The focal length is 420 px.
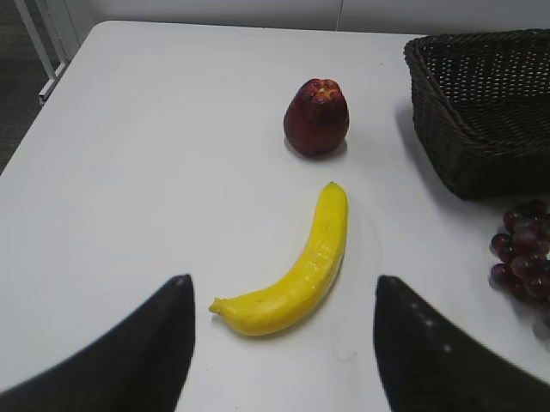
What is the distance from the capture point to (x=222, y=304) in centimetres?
34.8

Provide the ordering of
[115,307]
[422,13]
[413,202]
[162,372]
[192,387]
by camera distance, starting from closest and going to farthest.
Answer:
[162,372], [192,387], [115,307], [413,202], [422,13]

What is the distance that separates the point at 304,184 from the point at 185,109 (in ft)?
0.65

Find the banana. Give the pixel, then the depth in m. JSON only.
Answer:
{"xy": [322, 253], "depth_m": 0.369}

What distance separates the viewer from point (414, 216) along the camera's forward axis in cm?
43.3

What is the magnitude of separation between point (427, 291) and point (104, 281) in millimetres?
290

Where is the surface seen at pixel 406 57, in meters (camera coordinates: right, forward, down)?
(0.144, 0.466, -0.148)

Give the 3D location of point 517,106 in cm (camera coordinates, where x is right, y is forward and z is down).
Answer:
(30.5, 53.6, -10.7)

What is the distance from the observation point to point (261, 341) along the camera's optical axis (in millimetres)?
348

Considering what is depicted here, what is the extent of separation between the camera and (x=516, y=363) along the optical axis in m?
0.34

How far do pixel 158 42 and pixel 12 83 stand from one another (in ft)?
4.86

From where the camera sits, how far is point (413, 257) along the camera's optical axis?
401mm

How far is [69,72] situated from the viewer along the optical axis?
1.990 feet

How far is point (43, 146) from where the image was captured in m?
0.50

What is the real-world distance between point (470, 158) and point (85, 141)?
0.42 meters

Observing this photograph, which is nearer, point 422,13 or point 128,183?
point 128,183

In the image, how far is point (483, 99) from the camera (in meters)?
0.54

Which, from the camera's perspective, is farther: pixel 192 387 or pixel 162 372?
pixel 192 387
